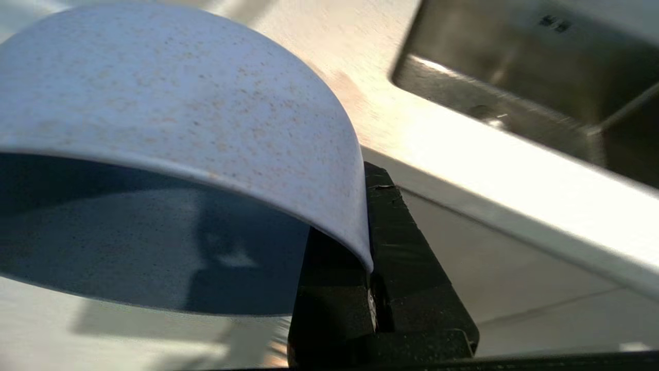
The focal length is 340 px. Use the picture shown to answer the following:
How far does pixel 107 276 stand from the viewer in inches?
6.21

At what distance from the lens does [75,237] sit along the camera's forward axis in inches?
5.91

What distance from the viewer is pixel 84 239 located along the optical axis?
0.153 metres

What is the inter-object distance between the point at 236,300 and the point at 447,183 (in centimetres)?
24.8

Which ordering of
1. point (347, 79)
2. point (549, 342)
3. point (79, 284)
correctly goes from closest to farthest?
point (79, 284) < point (347, 79) < point (549, 342)

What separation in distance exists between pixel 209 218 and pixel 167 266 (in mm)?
32

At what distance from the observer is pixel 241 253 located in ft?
0.588

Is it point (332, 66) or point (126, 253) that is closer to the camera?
point (126, 253)

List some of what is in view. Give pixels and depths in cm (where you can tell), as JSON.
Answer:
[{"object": "periwinkle-blue bowl", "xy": [170, 98]}, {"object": "steel sink", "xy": [540, 72]}, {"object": "pale counter", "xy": [463, 159], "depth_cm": 35.0}]

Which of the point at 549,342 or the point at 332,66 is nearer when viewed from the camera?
the point at 332,66

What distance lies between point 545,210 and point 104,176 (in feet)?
1.241

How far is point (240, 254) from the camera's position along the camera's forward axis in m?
0.179

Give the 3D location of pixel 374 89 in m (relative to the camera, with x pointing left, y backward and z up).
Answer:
(-0.051, -0.377, 0.113)

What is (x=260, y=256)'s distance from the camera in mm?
177

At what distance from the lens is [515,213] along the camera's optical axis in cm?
34.3

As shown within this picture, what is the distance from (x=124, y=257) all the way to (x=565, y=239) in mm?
390

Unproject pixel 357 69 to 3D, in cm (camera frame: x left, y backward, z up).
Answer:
(-3.3, -38.7, 13.9)

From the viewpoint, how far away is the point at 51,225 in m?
0.142
